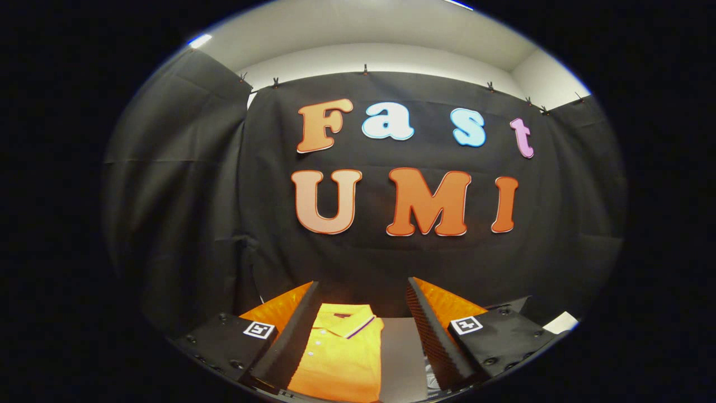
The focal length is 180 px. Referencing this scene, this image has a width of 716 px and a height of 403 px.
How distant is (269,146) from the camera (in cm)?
83.8

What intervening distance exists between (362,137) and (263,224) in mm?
708

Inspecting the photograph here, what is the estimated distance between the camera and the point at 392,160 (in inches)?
30.35

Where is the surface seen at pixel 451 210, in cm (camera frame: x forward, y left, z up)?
(73.7, -39.3, -3.3)

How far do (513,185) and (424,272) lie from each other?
27.89 inches

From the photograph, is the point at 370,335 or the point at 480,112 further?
the point at 480,112

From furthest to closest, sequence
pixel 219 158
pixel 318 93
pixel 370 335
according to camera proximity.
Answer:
pixel 318 93
pixel 219 158
pixel 370 335

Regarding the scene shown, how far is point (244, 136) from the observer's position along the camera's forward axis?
82.6cm

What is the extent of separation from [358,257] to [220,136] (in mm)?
1008

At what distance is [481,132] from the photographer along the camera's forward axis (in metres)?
0.728

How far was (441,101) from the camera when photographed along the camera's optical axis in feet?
2.470

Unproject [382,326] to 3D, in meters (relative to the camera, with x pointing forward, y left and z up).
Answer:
(0.340, -0.048, -0.344)

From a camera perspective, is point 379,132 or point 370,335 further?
point 379,132

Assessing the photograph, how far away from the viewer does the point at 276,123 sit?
84.1cm

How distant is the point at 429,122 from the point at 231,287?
142.2 cm

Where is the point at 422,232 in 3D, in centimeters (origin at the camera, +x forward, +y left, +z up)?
(75.5, -25.9, -14.2)

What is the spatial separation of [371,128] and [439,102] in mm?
431

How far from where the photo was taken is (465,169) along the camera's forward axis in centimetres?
73.4

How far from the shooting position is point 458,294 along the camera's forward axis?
0.735 m

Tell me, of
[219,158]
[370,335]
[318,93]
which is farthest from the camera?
[318,93]

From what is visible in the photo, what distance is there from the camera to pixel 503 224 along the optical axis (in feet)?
2.344

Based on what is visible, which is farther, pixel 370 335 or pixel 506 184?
pixel 506 184

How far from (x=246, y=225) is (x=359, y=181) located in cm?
66.3
